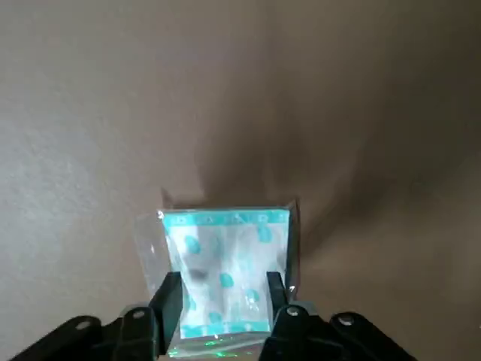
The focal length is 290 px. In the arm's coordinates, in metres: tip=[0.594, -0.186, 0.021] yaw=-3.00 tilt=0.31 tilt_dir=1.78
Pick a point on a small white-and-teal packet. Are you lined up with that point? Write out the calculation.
Small white-and-teal packet: at (222, 251)
Where the gripper would land: (226, 272)
Offset right in the image ≈ -0.002 m
Offset up in the image ≈ 0.013 m
Image right, in the arm's axes = (cos(yaw), sin(yaw)) = (cos(-3.00), sin(-3.00)) = (-0.990, -0.141)
Image up, in the arm's axes = (-sin(yaw), cos(yaw)) = (0.141, -0.990)
Move = offset right × image right + offset up × image up = -0.002 × (-0.990, -0.141) + 0.013 × (0.141, -0.990) = (0.004, -0.013) m
Goal = tip + move = (0.594, -0.186) + (0.004, -0.013) = (0.598, -0.199) m
Length of the move = √(0.004² + (-0.013)²) = 0.014 m
Lined up (within 0.02 m)? 0.014 < 0.02, so yes
